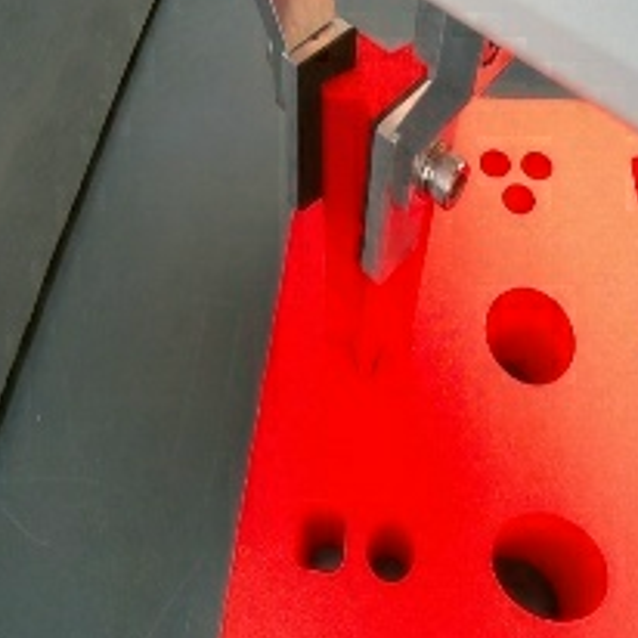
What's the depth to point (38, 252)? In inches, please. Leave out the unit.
11.7
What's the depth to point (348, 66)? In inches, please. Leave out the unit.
5.2
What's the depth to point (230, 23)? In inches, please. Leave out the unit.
15.7
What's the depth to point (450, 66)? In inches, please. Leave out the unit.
4.1
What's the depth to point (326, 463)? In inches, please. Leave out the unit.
7.3
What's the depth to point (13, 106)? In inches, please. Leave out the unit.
12.1
